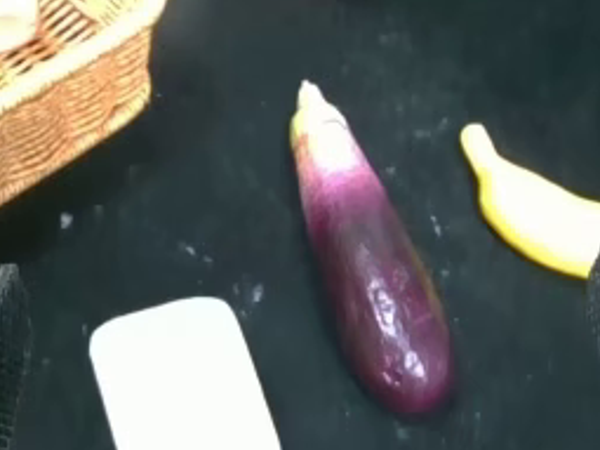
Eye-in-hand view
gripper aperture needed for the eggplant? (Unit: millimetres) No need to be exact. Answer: 39 mm.
